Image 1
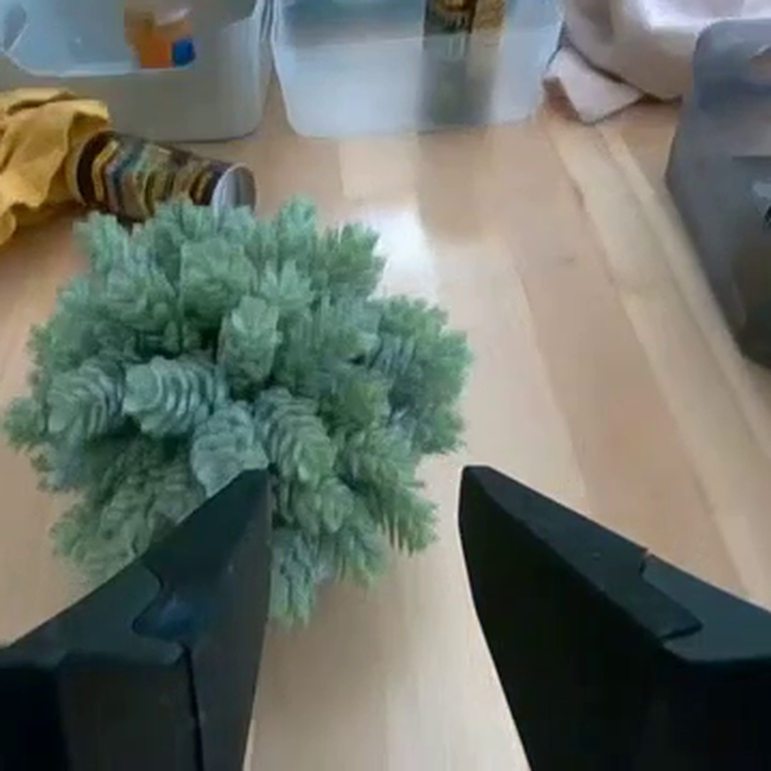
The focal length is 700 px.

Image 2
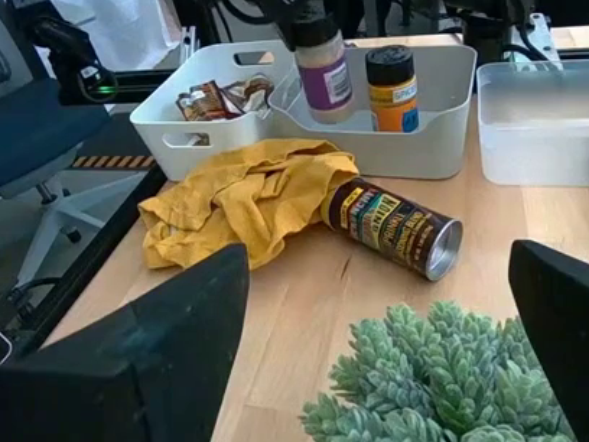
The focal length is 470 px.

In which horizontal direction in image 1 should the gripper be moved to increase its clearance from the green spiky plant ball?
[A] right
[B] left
A
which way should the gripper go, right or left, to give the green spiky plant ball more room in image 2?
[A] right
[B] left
B
